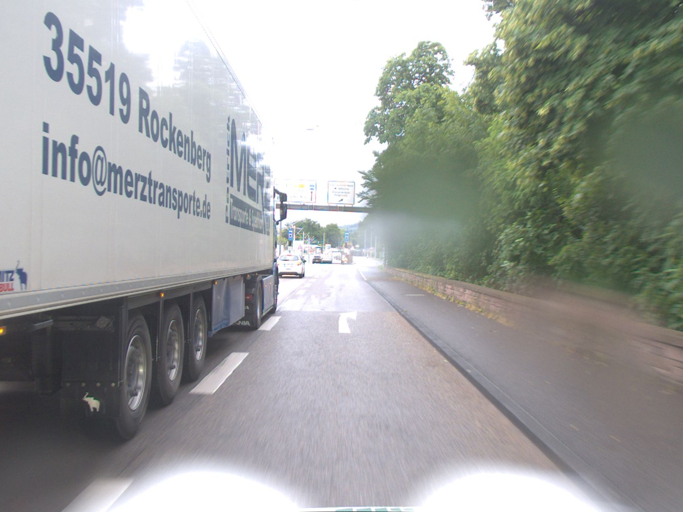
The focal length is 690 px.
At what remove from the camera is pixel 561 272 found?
15.0 m

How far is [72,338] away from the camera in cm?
432

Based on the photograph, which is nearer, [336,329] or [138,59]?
[138,59]

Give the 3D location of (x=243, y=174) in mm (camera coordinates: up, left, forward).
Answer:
(1230, 1551, 10970)

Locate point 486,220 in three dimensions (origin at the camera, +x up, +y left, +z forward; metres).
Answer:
(0.97, -4.11, 19.47)

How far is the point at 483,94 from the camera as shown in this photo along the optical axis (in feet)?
67.7

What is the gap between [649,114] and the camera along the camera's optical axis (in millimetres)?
9246

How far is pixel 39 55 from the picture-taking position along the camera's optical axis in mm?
3559

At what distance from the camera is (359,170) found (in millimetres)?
54688

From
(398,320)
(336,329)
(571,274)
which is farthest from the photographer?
(398,320)

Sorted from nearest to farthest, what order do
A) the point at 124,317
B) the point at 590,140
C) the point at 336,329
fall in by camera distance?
the point at 124,317 → the point at 590,140 → the point at 336,329

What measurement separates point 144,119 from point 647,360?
6.30 m

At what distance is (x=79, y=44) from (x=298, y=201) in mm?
63069

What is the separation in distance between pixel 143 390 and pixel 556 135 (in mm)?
7544

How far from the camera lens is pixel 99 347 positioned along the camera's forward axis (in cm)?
474

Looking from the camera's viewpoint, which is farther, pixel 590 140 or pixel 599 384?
pixel 590 140

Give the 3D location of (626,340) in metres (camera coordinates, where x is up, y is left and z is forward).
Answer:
(-1.04, -3.69, 8.88)

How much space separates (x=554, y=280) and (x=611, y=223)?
16.8 ft

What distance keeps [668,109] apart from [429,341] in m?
5.33

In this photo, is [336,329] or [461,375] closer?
[461,375]

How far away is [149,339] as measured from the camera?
6.04 m

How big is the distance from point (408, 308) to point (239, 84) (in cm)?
921

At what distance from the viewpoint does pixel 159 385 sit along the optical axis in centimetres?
646
